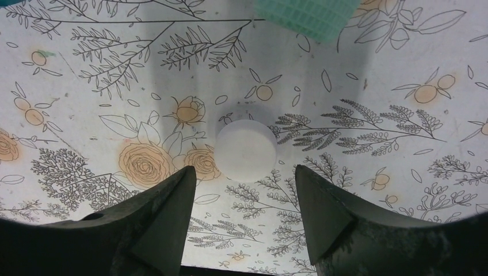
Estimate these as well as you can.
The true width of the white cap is 37 mm.
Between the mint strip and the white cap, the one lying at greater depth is the white cap.
